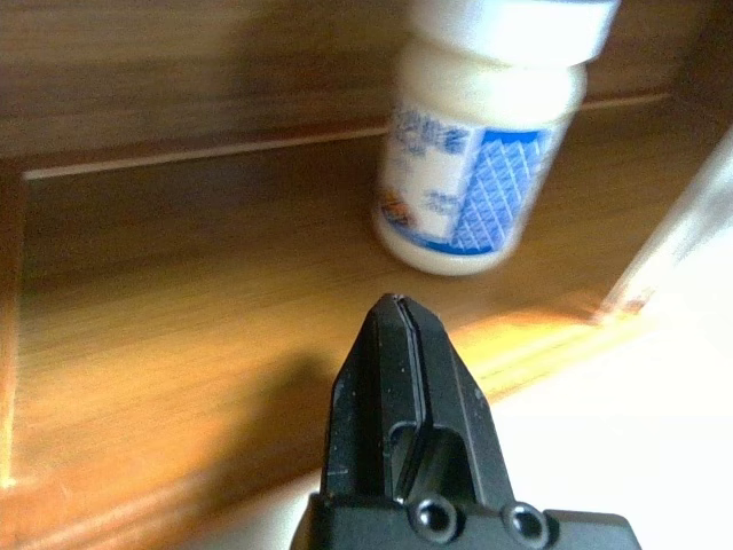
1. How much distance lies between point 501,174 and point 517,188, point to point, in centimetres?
1.1 cm
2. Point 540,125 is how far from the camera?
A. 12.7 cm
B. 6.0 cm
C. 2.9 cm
A
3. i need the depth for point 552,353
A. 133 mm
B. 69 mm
A
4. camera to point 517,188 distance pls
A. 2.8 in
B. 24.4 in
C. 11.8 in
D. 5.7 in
D
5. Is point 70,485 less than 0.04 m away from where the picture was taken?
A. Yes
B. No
B
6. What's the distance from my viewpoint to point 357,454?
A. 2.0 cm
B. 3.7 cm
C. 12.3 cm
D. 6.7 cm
D
